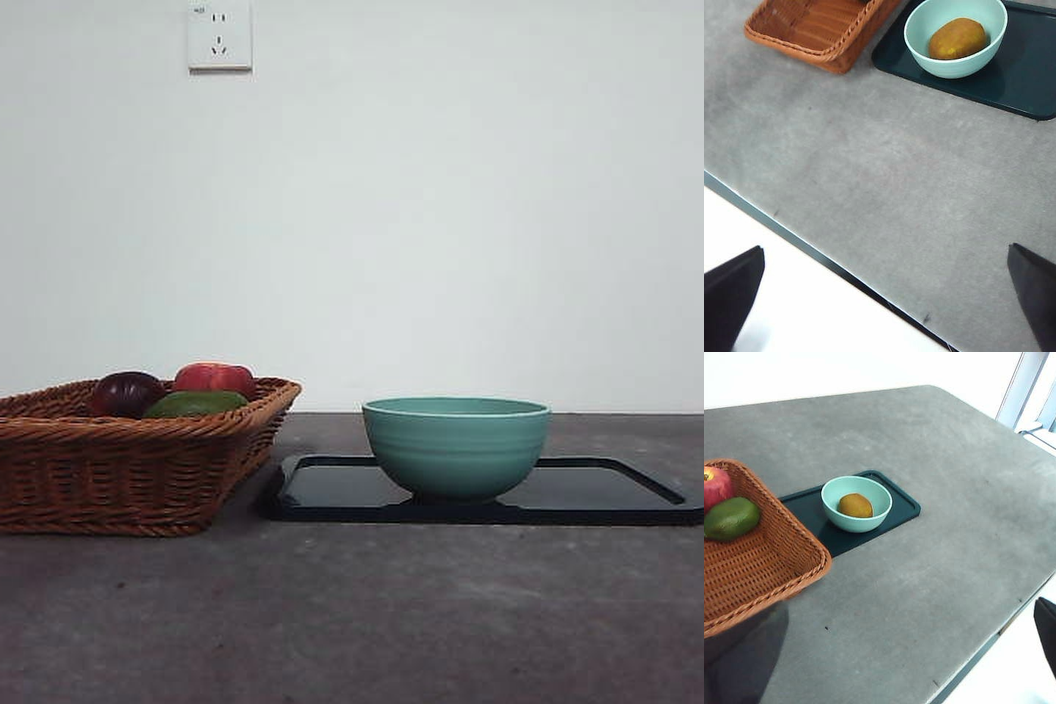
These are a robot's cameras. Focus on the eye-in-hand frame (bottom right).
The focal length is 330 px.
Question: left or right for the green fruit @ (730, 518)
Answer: left

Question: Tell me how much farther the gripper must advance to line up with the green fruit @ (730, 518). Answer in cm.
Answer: 33.8 cm

